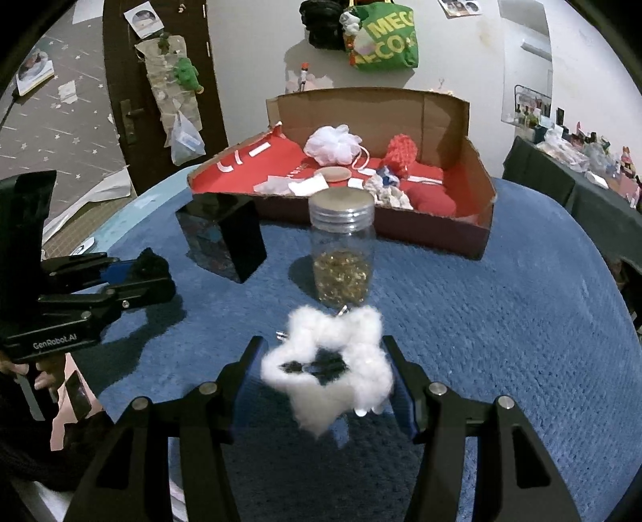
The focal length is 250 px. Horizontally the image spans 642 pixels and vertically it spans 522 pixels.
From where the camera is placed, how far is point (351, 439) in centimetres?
11.1

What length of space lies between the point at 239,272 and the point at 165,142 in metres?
1.401

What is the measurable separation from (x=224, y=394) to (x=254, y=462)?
65 millimetres

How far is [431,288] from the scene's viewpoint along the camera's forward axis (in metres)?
0.183

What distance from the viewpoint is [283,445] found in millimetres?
111

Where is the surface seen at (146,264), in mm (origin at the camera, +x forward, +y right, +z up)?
(145, -127, 11)

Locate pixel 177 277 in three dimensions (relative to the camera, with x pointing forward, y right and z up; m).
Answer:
(0.220, -0.147, 0.002)

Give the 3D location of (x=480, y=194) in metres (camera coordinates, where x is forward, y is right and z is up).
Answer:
(0.195, 0.156, 0.083)

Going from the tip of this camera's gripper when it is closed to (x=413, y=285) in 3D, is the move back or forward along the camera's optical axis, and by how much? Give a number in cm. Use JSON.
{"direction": "forward", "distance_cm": 5.8}

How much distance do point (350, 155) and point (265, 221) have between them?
193 millimetres

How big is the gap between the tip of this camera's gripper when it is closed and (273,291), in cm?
8.2

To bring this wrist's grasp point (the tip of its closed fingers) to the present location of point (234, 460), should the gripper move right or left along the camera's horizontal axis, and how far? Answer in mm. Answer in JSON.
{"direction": "left", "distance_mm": 49}

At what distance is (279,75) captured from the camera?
41.79 inches

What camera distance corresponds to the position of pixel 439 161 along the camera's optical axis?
36.1 cm

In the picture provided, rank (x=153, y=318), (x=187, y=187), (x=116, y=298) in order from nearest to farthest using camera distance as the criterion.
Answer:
(x=116, y=298) → (x=153, y=318) → (x=187, y=187)

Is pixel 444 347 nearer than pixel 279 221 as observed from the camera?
Yes

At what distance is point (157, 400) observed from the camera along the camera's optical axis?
12.7 centimetres

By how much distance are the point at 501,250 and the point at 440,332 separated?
13.9cm

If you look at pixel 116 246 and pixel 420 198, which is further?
pixel 116 246

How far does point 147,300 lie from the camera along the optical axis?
0.134m

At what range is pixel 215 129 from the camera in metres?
1.352

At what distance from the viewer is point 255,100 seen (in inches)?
48.24

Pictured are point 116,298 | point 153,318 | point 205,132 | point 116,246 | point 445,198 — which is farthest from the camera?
point 205,132

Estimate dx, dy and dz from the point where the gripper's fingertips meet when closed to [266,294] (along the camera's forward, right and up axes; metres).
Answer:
(0.065, -0.045, 0.024)

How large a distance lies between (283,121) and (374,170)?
0.727 ft

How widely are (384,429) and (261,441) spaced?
0.222 feet

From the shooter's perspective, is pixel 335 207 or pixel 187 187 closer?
pixel 335 207
